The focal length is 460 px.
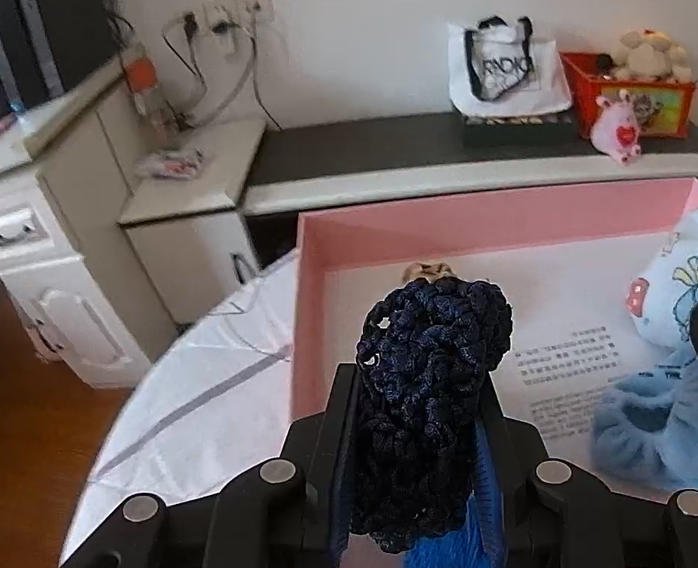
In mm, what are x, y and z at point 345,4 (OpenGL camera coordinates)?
(-31, 814, -1213)

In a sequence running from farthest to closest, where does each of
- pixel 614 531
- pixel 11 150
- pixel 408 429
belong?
pixel 11 150
pixel 408 429
pixel 614 531

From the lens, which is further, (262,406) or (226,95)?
(226,95)

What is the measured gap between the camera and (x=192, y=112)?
149.4cm

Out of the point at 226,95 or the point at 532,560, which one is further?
the point at 226,95

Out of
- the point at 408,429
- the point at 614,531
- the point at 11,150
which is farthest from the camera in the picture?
the point at 11,150

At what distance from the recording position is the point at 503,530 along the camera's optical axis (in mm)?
66

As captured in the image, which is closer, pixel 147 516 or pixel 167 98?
pixel 147 516

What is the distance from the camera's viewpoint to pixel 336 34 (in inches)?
50.47

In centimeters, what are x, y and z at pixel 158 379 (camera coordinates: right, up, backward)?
(-16.5, -8.2, -37.8)

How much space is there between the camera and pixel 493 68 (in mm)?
1222

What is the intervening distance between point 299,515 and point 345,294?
351 millimetres

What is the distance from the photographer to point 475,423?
0.318ft

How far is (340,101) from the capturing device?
143.8cm

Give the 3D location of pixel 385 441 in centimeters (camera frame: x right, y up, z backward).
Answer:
(0.7, -3.4, -9.7)

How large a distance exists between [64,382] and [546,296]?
69.59 inches

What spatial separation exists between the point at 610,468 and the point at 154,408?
33.9 cm

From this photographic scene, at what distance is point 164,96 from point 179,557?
1662mm

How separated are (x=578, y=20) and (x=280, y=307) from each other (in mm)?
1337

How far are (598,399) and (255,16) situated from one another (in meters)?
1.382

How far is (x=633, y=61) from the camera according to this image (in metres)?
1.162

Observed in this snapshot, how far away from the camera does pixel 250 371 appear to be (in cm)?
37.3

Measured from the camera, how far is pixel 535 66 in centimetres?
121.4
